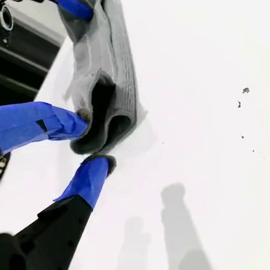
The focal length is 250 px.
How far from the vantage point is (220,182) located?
0.152 meters

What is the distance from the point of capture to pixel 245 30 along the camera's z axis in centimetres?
17.2

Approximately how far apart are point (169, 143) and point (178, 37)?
0.101m

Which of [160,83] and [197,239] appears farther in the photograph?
[160,83]

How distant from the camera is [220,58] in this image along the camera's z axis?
18.2cm

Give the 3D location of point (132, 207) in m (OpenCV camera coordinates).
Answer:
(-0.002, 0.057, 0.198)

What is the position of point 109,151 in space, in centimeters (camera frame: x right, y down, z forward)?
(-2.5, 1.7, 25.2)

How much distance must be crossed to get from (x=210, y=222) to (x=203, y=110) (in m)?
0.074

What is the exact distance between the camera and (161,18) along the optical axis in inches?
10.38

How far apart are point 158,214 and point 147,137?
0.065 m

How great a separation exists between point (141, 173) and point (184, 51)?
108mm

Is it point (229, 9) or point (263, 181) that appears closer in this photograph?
point (263, 181)

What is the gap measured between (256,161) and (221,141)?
2.6 cm

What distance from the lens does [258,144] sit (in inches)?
5.57

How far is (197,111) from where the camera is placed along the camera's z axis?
181 millimetres

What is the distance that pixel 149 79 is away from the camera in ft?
0.793

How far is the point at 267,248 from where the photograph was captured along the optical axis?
4.76 inches

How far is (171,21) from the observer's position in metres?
0.247

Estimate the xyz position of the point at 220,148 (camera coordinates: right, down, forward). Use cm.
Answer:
(5.2, 0.8, 15.9)

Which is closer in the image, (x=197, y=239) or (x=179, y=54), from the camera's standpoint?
(x=197, y=239)
